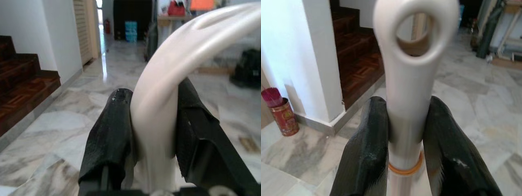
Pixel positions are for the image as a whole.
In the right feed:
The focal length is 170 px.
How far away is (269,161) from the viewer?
89.3 cm

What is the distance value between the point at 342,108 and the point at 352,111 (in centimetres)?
11.6

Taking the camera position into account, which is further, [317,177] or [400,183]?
[317,177]

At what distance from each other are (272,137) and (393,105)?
1.20m

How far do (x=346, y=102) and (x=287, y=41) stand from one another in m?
0.46

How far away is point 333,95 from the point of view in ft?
3.09

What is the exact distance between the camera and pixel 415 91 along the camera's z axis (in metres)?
0.07

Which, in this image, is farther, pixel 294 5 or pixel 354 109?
pixel 354 109

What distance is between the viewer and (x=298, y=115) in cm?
105.9

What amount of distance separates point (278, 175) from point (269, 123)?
1.364 ft

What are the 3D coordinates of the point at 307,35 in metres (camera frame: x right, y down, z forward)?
(-0.353, -0.265, 0.715)

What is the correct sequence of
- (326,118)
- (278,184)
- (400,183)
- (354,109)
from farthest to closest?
1. (354,109)
2. (326,118)
3. (278,184)
4. (400,183)

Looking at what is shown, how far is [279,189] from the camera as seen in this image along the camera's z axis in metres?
0.79

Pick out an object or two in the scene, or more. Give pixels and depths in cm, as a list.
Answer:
- broom handle (412, 77): 6.2 cm

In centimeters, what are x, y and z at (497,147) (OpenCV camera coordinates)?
(65.3, 30.6, 103.5)

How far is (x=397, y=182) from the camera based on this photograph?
0.375 feet

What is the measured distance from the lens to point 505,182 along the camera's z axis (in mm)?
856

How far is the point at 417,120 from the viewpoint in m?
0.08
